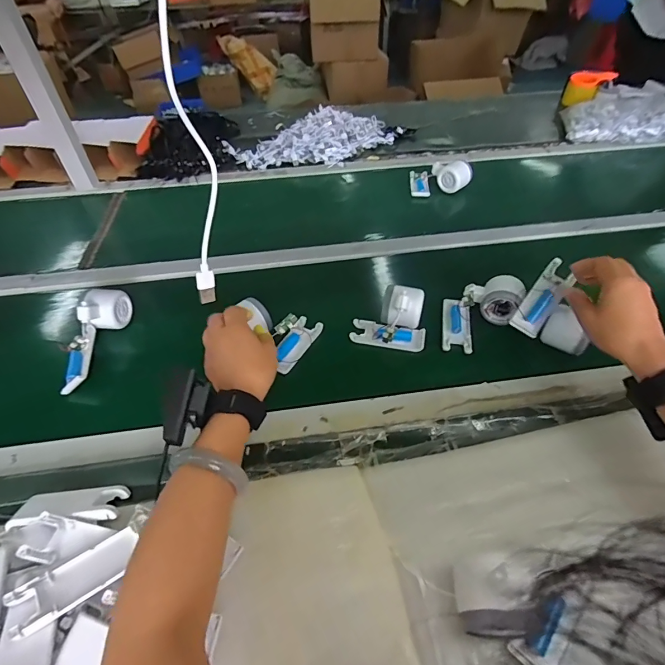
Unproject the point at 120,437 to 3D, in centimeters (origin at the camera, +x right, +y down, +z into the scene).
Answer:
(-27.6, 13.6, 51.5)

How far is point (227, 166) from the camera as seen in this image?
978mm

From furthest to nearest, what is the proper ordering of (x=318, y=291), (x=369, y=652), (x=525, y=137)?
1. (x=525, y=137)
2. (x=318, y=291)
3. (x=369, y=652)

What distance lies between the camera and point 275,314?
0.861 meters

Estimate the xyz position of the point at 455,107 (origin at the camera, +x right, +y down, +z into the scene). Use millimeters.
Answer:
(378, -695, 1219)

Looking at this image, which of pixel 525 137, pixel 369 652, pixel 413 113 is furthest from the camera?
pixel 525 137

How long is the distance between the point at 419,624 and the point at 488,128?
137.0 centimetres

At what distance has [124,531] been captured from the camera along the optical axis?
375 millimetres

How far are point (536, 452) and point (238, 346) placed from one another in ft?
1.168

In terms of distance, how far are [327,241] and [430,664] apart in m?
0.731

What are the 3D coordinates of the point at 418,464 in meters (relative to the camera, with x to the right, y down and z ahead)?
(0.095, 0.147, 0.440)

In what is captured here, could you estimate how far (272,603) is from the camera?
350 millimetres

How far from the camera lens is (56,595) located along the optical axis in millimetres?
334

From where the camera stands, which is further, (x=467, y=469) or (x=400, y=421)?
(x=400, y=421)

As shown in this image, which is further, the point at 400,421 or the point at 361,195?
the point at 361,195

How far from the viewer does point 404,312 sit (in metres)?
0.544

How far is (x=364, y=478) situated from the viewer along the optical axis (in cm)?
42.5

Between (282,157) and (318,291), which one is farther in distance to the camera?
(282,157)

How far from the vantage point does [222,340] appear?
433mm

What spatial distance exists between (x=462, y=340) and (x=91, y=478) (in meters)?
0.489

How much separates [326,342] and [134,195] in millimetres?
548

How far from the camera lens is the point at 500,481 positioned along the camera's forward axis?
43.0cm

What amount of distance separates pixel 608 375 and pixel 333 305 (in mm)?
502
